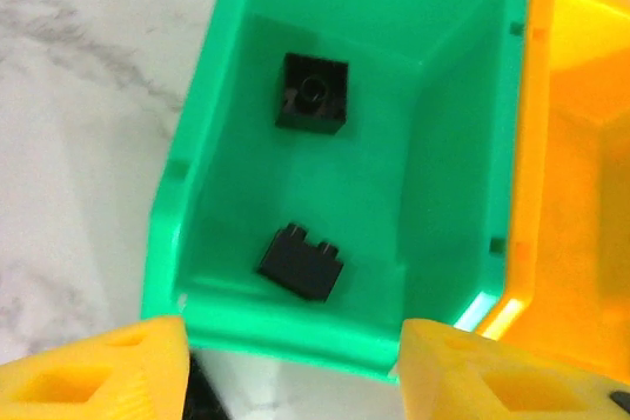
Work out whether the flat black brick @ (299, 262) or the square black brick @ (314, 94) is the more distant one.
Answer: square black brick
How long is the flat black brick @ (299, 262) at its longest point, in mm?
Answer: 32
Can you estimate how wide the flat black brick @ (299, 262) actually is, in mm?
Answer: 22
